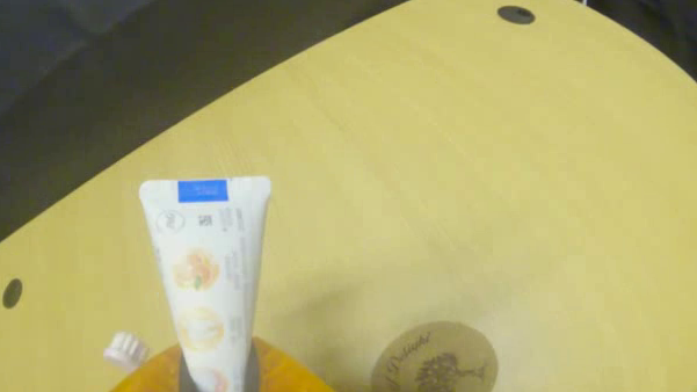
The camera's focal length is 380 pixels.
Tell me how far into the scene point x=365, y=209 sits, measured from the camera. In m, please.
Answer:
0.336 metres.
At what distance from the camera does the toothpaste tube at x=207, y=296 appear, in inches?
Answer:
3.9 inches.
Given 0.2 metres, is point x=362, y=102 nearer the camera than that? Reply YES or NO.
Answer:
NO.
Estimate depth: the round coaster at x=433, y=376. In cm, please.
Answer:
23.7 centimetres.
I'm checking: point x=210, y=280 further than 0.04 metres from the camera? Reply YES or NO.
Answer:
YES.
